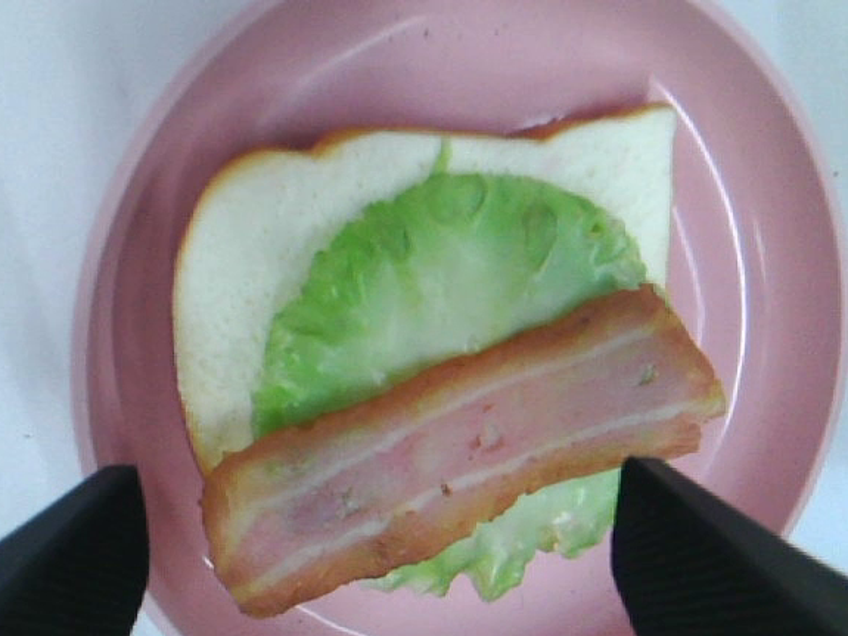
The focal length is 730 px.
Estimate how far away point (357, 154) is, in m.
0.173
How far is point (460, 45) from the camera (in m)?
0.188
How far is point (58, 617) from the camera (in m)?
0.090
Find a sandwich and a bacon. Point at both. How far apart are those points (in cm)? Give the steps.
Sandwich: at (432, 340), depth ~ 17.9 cm
Bacon: at (344, 498), depth ~ 17.5 cm
Difference in the image plane ~ 4.3 cm
Depth difference = 17.9 - 17.5 = 0.4 cm
Distance = sqrt(difference in the image plane**2 + depth difference**2) = sqrt(4.3**2 + 0.4**2) = 4.3 cm
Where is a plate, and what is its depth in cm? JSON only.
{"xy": [295, 73], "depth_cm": 17.6}
